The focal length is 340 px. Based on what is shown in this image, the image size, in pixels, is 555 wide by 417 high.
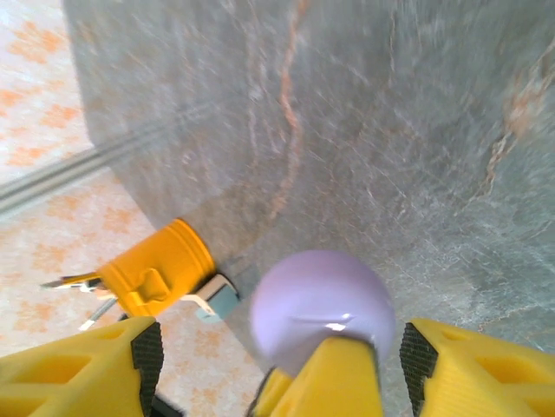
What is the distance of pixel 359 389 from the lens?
9.8 centimetres

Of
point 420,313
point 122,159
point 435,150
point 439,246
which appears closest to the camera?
point 435,150

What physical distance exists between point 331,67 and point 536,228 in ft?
0.354

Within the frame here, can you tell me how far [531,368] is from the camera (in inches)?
2.60

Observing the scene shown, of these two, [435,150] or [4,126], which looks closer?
[435,150]

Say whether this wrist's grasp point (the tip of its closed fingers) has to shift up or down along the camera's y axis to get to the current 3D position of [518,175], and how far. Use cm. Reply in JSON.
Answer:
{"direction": "up", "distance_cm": 4.6}

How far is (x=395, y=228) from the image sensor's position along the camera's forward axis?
181 millimetres

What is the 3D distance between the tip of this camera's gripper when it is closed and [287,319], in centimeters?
1.7

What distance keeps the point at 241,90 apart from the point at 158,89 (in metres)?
0.121

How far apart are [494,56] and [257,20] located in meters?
0.115

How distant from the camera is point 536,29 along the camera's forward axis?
0.325ft

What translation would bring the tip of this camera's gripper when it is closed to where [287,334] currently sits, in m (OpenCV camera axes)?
(0.002, 0.007, 0.018)

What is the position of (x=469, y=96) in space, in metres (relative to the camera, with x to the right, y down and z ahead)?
(0.068, -0.039, 0.121)

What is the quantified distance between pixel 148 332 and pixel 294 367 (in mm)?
54

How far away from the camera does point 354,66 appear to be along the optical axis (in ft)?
0.487

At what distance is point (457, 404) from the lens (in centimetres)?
6.6

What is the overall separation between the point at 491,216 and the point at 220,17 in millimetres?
174

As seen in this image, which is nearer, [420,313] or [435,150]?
[435,150]

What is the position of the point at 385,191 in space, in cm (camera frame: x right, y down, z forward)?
(5.3, -0.7, 17.3)

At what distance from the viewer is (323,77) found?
6.43 inches

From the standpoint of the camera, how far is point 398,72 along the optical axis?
0.136 m

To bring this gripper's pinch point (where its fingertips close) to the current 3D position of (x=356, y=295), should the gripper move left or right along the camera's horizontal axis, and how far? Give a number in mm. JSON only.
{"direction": "right", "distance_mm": 24}

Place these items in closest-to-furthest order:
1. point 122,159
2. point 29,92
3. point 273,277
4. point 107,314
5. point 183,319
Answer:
point 273,277 < point 29,92 < point 122,159 < point 107,314 < point 183,319

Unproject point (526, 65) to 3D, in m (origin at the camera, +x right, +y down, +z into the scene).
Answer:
(0.077, -0.044, 0.105)

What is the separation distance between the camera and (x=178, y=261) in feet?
1.337

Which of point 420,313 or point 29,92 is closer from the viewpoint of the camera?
point 420,313

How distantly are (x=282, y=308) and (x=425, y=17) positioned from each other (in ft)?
0.367
